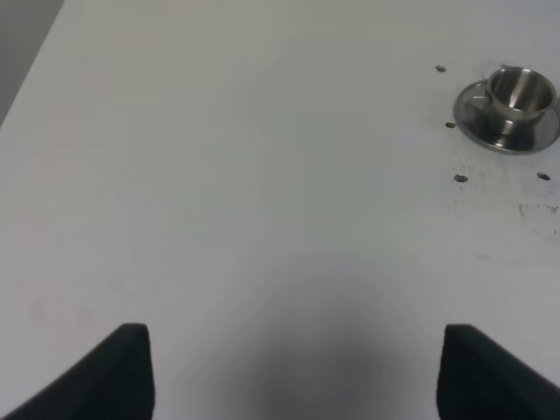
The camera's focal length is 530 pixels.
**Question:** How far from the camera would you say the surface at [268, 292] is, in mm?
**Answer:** About 399 millimeters from the camera.

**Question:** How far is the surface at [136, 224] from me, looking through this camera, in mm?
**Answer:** The surface at [136, 224] sits about 431 millimeters away.

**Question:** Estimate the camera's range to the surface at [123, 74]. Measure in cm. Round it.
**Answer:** Estimated at 53 centimeters.

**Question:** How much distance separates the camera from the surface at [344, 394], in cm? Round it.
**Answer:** That's 36 centimeters.

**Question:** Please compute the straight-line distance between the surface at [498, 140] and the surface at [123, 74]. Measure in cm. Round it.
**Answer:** Close to 36 centimeters.

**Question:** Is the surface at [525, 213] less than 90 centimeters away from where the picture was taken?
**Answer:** Yes.

